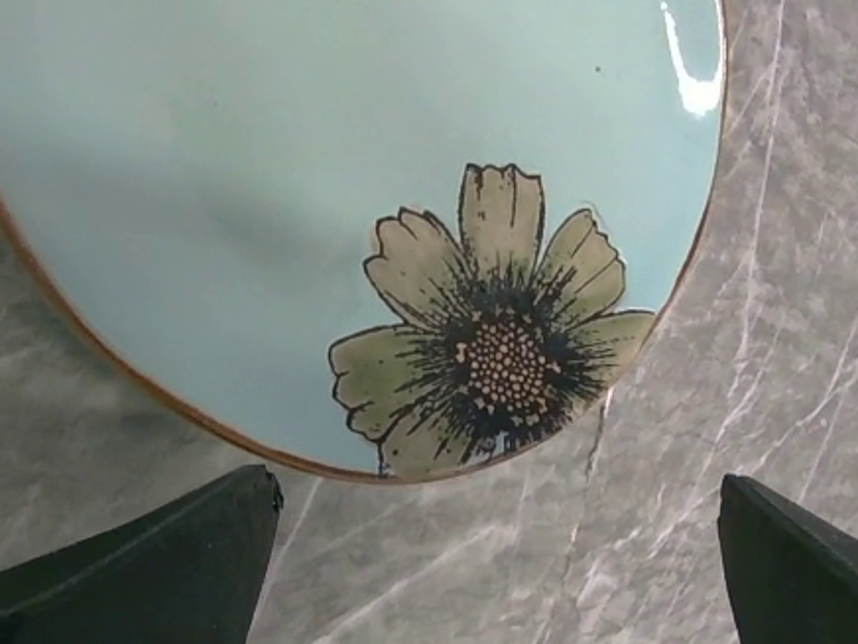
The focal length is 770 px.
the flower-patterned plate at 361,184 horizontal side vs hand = Left
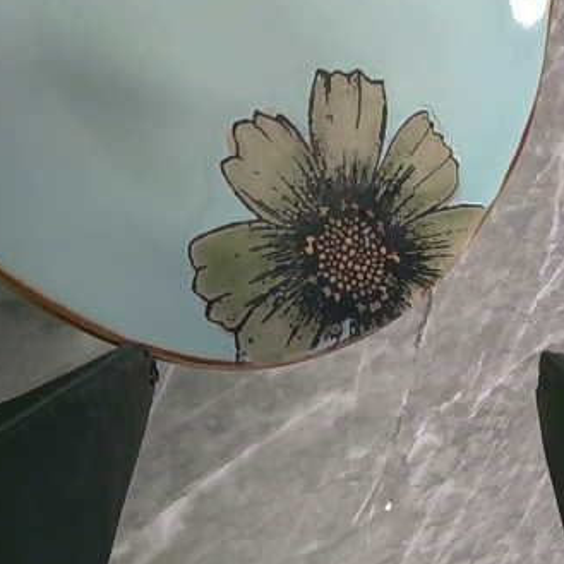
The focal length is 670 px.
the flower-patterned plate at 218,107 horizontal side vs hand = Left
